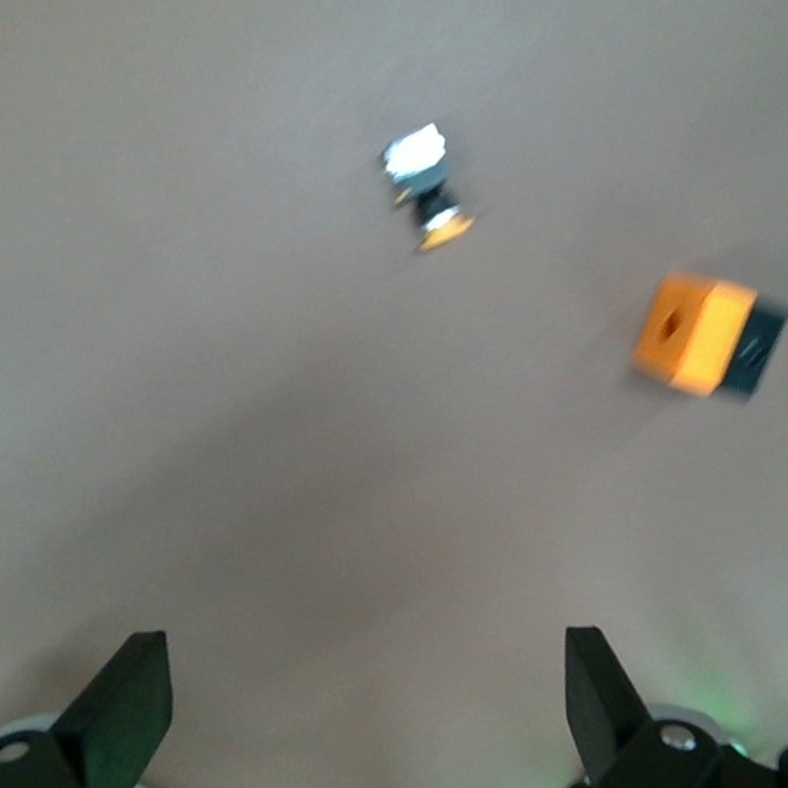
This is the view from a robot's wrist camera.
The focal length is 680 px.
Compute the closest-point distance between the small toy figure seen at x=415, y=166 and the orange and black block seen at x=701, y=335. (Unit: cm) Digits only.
16.1
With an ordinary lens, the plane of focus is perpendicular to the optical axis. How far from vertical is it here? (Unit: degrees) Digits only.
73
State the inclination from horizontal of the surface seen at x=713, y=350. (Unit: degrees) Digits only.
5
